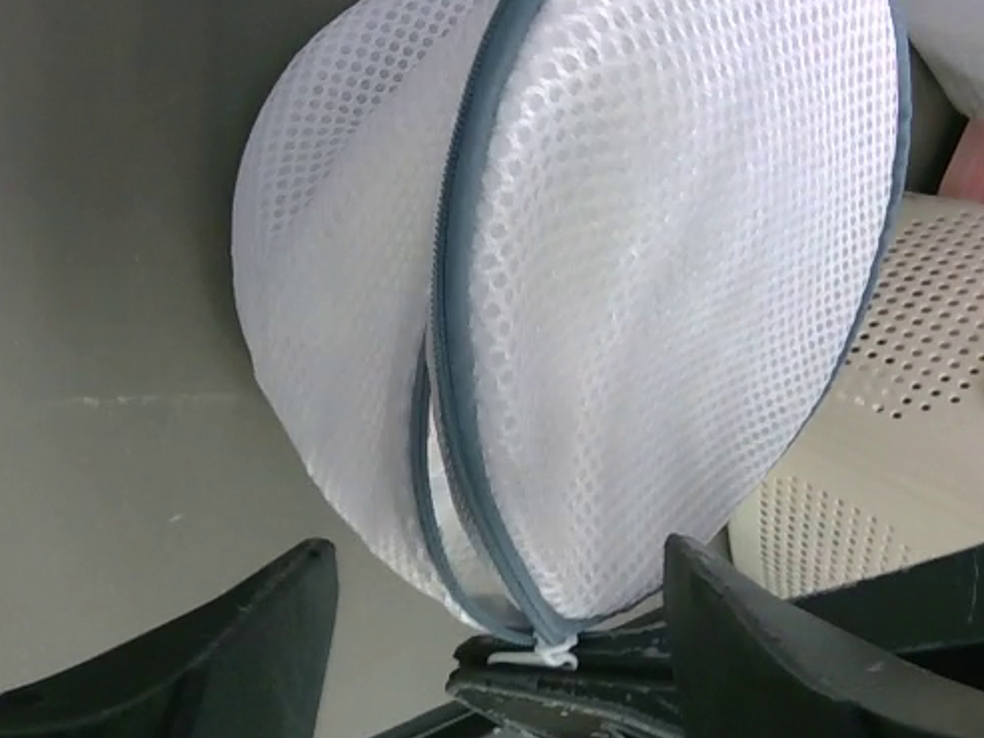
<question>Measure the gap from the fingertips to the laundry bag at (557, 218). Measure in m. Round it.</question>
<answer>0.06</answer>
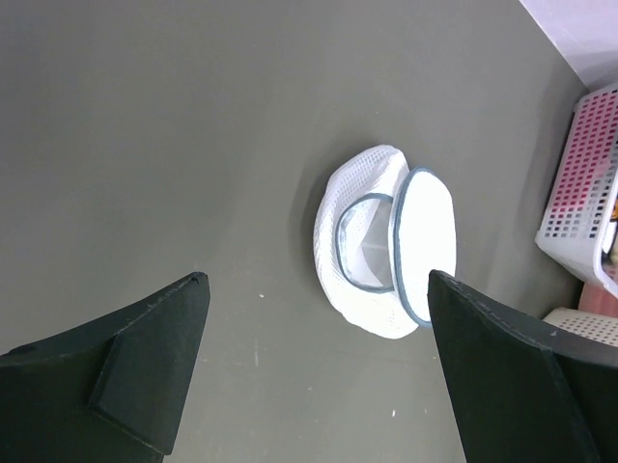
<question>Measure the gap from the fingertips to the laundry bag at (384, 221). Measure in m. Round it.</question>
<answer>0.21</answer>
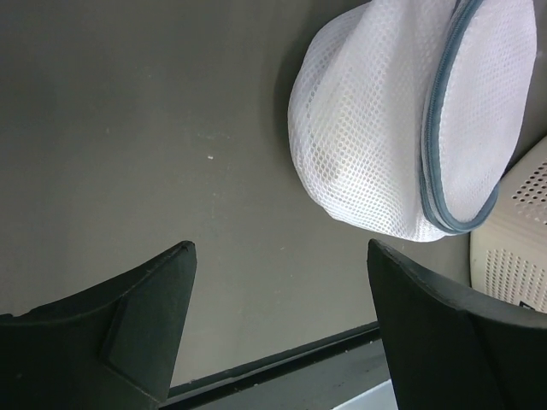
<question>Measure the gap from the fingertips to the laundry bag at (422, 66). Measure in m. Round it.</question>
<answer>0.13</answer>
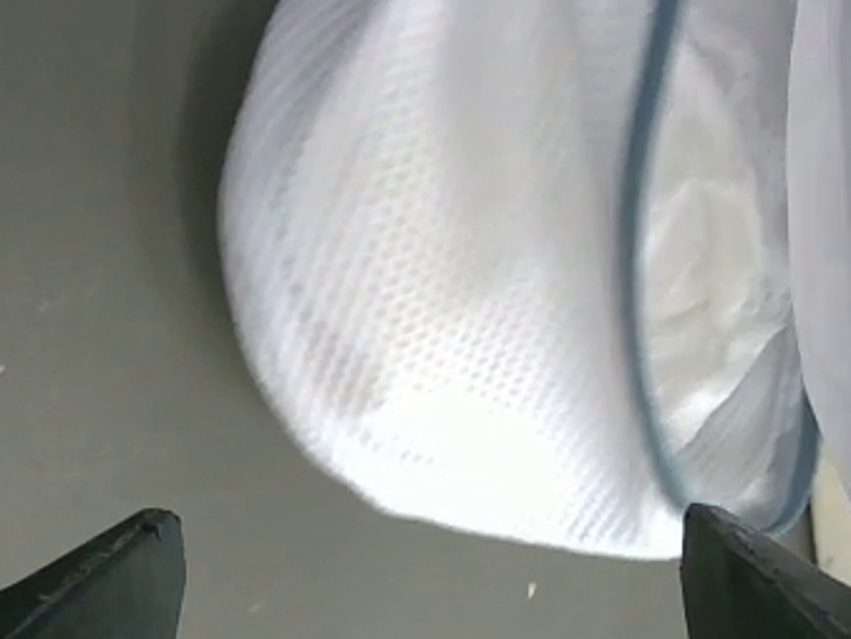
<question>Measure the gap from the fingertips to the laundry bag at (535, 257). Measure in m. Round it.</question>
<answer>0.11</answer>
